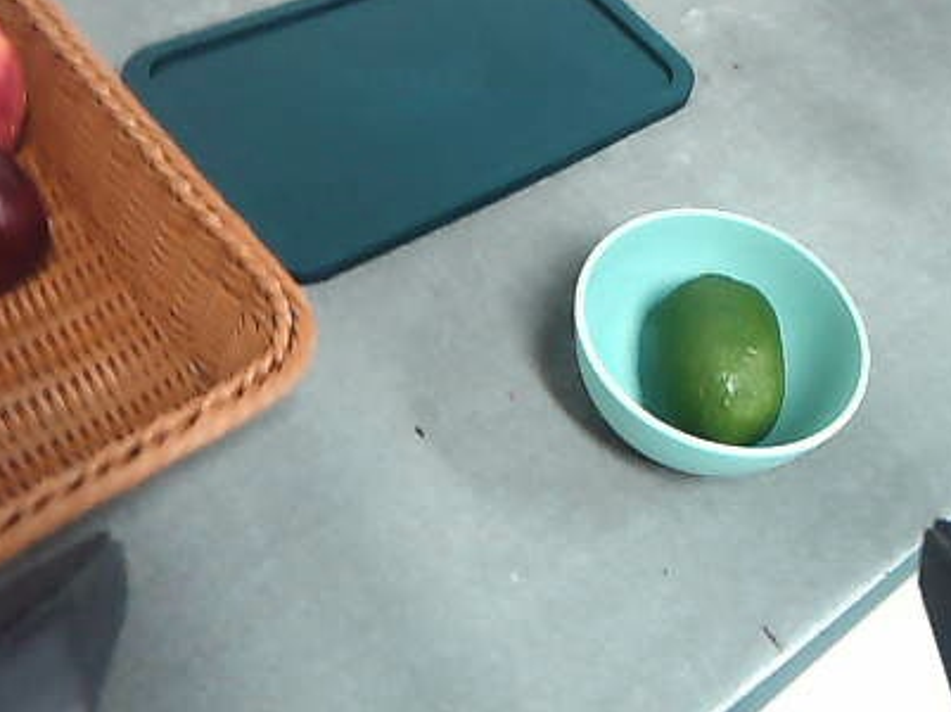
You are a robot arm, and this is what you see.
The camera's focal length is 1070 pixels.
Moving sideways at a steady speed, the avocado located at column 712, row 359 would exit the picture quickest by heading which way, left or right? right
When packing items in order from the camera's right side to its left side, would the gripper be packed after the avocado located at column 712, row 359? yes
